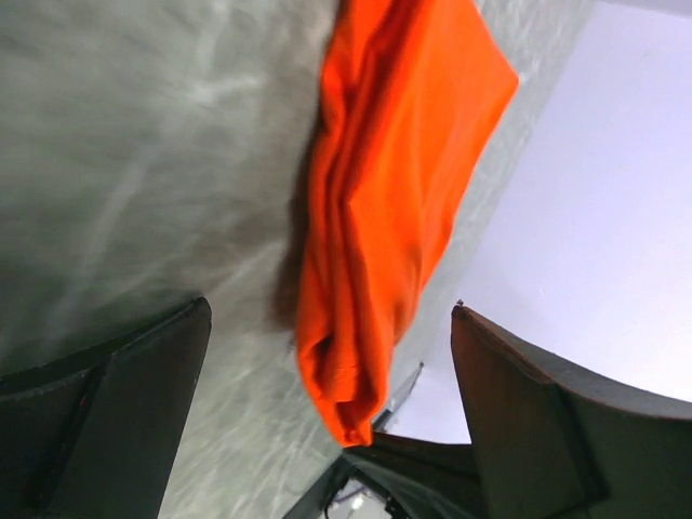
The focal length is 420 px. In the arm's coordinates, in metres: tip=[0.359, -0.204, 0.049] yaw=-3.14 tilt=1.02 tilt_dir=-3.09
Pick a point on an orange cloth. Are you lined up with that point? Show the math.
Orange cloth: at (418, 85)
Spot straight below the gripper: (243, 267)
Error right in the picture ≈ 0.065 m
Error up in the picture ≈ 0.055 m
Picture right, in the arm's axes = (cos(yaw), sin(yaw)) = (cos(-3.14), sin(-3.14)) = (-1.000, -0.002)
Picture up, in the arm's axes = (-sin(yaw), cos(yaw)) = (0.002, -1.000)
Move = error right × picture right + error up × picture up = 0.065 × (-1.000, -0.002) + 0.055 × (0.002, -1.000) = (-0.065, -0.055) m
New position = tip + move = (0.359, -0.204) + (-0.065, -0.055) = (0.294, -0.259) m
Length of the move = √((-0.065)² + (-0.055)²) = 0.085 m
Lined up (within 0.02 m)? 0.085 ≥ 0.02, so no
